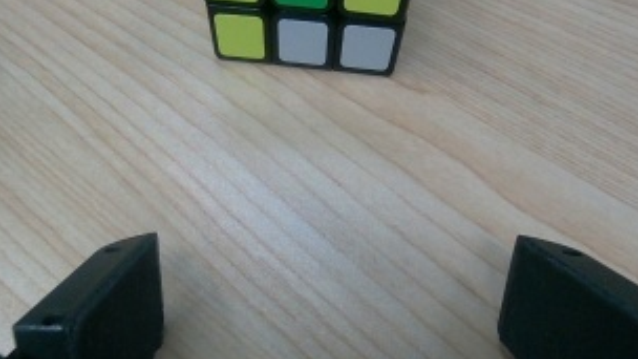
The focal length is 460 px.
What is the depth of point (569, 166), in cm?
12.3
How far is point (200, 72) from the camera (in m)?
0.141
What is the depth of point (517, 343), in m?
0.089
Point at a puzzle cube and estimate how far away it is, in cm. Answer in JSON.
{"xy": [334, 30], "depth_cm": 12.9}
